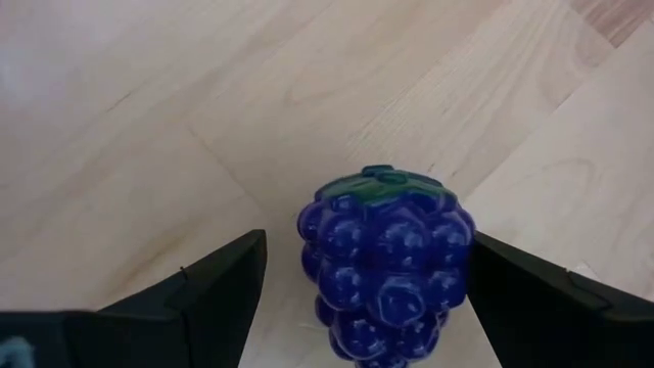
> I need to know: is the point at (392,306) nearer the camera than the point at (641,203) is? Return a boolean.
true
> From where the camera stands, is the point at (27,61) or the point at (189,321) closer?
The point at (189,321) is closer.
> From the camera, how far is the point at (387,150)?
That's 125 mm.
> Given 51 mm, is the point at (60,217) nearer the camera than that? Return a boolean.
false
